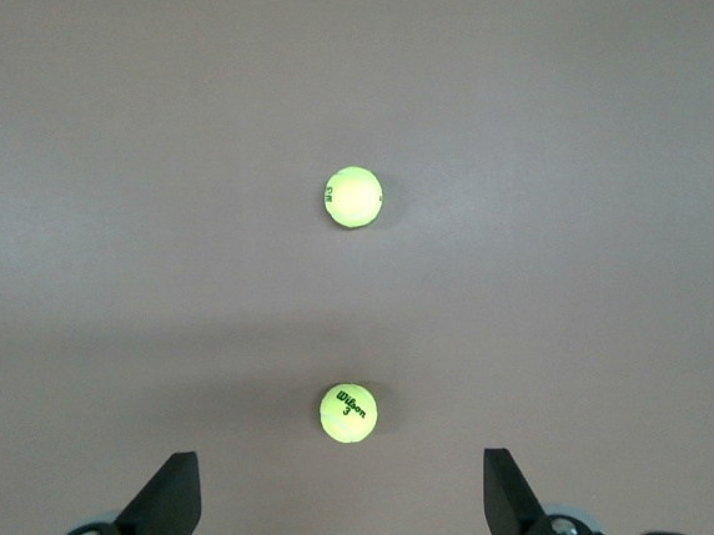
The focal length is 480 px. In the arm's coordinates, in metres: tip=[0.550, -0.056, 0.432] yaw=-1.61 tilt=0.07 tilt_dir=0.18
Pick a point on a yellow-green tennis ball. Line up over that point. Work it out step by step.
Yellow-green tennis ball: pixel (347, 405)
Spot straight below the gripper: (367, 313)
Gap right in the picture ≈ -0.021 m
Gap up in the picture ≈ -0.098 m
Picture right, in the arm's axes = (cos(yaw), sin(yaw)) = (cos(-1.61), sin(-1.61)) = (-0.039, -0.999)
Picture up, in the arm's axes = (-sin(yaw), cos(yaw)) = (0.999, -0.039)
Move = gap right * picture right + gap up * picture up = -0.021 * (-0.039, -0.999) + (-0.098) * (0.999, -0.039) = (-0.097, 0.025) m
New position = tip + move = (0.550, -0.056) + (-0.097, 0.025) = (0.453, -0.031) m
Distance to move = sqrt((-0.097)^2 + 0.025^2) = 0.100 m
Lined up before the move (within 0.02 m)? 0.100 >= 0.02, so no
